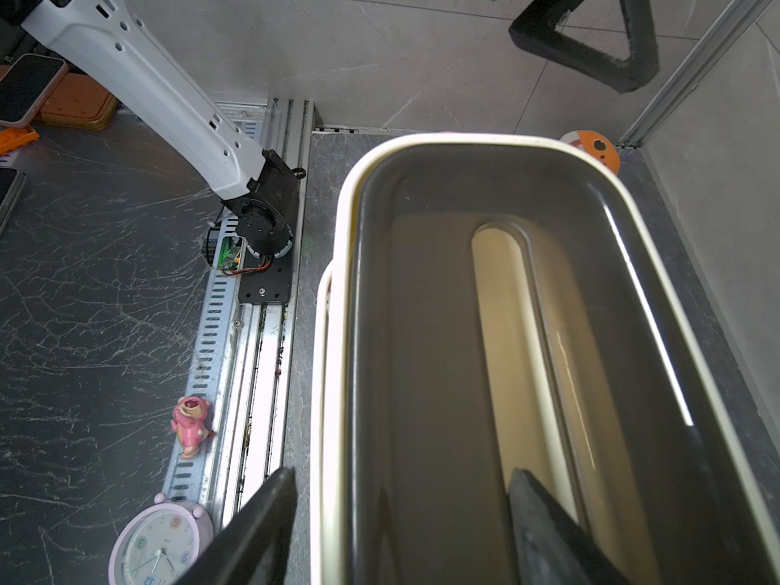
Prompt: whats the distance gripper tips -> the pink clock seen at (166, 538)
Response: 0.414 metres

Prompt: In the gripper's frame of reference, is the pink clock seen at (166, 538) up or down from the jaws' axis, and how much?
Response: 0.290 metres down

